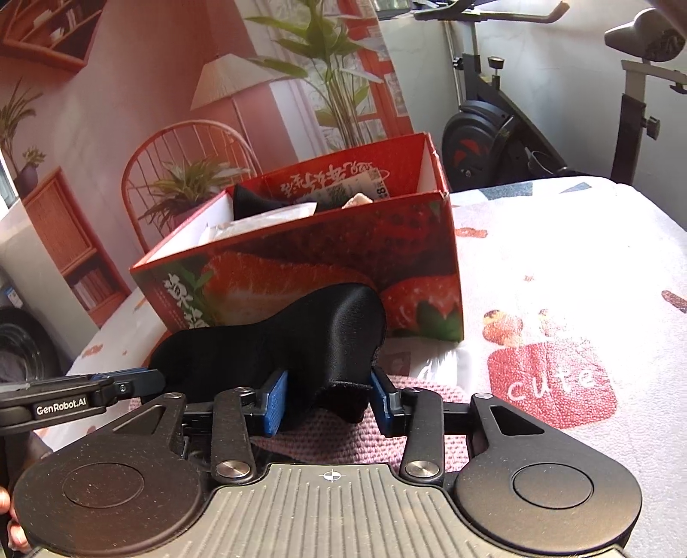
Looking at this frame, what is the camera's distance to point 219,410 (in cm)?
8.2

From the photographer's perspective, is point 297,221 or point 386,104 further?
point 386,104

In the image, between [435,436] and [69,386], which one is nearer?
[435,436]

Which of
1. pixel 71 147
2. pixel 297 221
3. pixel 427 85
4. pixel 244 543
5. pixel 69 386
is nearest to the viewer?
pixel 244 543

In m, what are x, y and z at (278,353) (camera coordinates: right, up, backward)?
(-0.025, -0.027, -0.157)

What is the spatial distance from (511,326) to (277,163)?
81.4 cm

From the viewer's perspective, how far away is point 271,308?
26.9 cm

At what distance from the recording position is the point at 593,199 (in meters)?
0.34

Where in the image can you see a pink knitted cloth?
(344, 434)

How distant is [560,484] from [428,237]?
170mm

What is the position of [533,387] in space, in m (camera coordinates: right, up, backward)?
(0.145, -0.062, -0.187)

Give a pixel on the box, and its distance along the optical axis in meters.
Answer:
(309, 266), 0.232 meters

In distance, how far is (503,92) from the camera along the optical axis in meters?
0.75

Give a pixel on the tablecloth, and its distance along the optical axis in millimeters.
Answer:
(558, 275), 261 millimeters

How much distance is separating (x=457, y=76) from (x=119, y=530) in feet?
5.30

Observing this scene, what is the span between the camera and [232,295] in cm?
27.1

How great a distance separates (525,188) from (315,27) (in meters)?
0.74

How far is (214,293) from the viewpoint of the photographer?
277mm

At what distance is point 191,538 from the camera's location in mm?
38

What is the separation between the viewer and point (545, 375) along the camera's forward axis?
19.0cm
